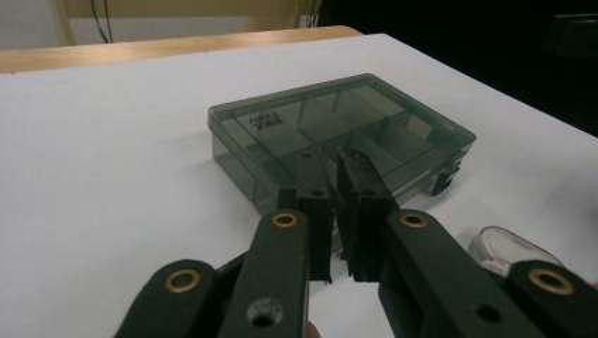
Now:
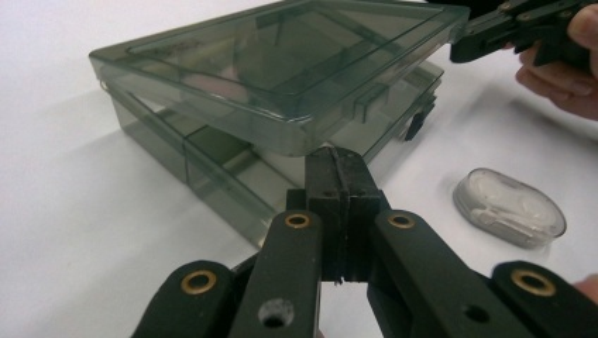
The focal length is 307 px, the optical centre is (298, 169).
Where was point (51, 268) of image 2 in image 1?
[159, 240]
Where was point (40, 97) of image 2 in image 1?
[163, 131]
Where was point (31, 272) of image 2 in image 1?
[148, 240]
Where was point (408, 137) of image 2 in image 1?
[434, 193]
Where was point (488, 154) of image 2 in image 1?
[511, 219]
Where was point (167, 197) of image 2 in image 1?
[236, 209]
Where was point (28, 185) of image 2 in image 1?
[151, 186]
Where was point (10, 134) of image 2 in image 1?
[144, 152]
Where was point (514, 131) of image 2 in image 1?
[543, 203]
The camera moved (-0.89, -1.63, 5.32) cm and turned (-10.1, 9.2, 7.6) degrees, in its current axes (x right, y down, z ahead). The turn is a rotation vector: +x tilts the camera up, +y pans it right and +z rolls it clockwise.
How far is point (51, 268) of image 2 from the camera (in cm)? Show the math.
In image 1: (159, 240)
Lens distortion: small
Corrected for the turn = (159, 240) rotated by (10.1, -9.2, -7.6) degrees = (108, 210)
Shift in y = 210 - 268 = -58 px
Pixels from centre = 210 - 169 = 41 px
Depth = (focal length * move down - pixels from centre * move ahead) / shift = (307 * (-1.63) - 41 * 5.32) / (-58) = (-500.41 - 218.12) / (-58) = -718.53 / (-58) = 12.4 cm
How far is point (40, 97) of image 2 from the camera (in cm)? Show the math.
In image 1: (163, 131)
Lens distortion: small
Corrected for the turn = (163, 131) rotated by (10.1, -9.2, -7.6) degrees = (85, 92)
Shift in x = 85 - 40 = 45 px
Pixels from centre = 85 - 298 = -213 px
Depth = (focal length * move right - pixels from centre * move ahead) / shift = (307 * (-0.89) - (-213) * 5.32) / 45 = (-273.23 - (-1133.16)) / 45 = 859.93 / 45 = 19.1 cm
